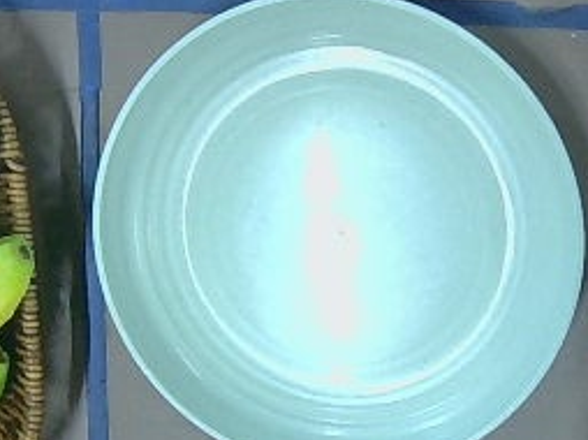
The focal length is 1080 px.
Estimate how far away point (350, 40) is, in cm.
41.9
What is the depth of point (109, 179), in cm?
43.7
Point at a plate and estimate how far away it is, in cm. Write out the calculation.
Pixel: (339, 221)
Edge pixels: (162, 57), (514, 409)
Apparent size = √((514 − 162)² + (409 − 57)²) = 498 px
Actual size ≈ 19.7 cm
Distance = focal length × actual size / apparent size = 1080 × 19.7 / 498 = 42.7 cm
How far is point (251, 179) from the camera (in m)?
0.45
